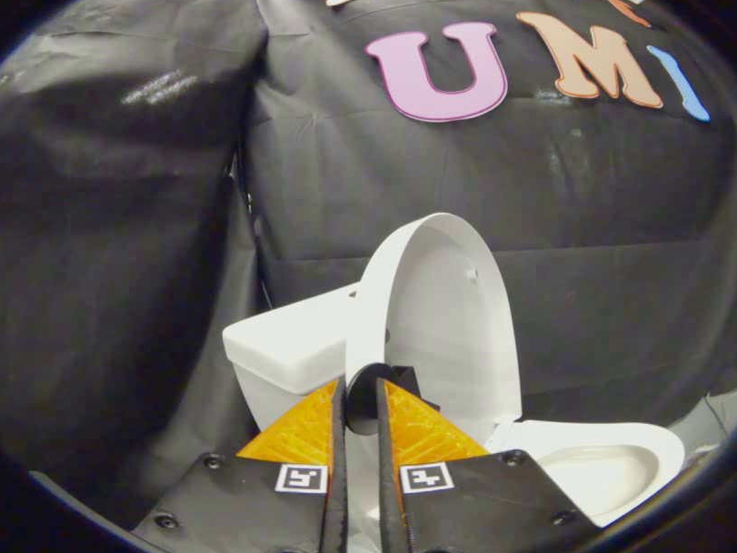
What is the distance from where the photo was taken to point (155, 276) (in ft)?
1.333

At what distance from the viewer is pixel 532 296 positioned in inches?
22.07

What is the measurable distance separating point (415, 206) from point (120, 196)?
0.577 meters

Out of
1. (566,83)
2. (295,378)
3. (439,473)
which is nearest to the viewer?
(439,473)

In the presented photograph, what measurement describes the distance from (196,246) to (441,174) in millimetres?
525

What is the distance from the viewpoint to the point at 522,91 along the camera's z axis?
44.3cm

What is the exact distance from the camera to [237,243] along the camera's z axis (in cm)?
61.5

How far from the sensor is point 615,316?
0.489m

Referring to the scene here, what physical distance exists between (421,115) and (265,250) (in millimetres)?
515

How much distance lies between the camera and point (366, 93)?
57.5cm

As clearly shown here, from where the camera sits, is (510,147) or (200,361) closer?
(200,361)

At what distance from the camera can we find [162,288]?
1.364ft

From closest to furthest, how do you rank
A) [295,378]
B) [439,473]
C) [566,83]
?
1. [439,473]
2. [295,378]
3. [566,83]

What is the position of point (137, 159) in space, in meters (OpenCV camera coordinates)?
(-0.400, -0.228, 0.358)

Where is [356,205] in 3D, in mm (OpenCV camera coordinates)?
(-26, -182, 644)

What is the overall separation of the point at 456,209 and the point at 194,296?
557mm

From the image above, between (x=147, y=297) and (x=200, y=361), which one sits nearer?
(x=147, y=297)

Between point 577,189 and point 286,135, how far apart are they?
26.54 inches

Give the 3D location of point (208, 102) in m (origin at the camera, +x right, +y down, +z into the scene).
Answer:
(-0.347, -0.428, 0.465)

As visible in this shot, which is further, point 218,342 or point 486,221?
point 486,221

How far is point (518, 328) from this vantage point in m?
0.583

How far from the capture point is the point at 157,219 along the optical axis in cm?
41.6

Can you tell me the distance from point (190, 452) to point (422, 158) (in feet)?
2.639
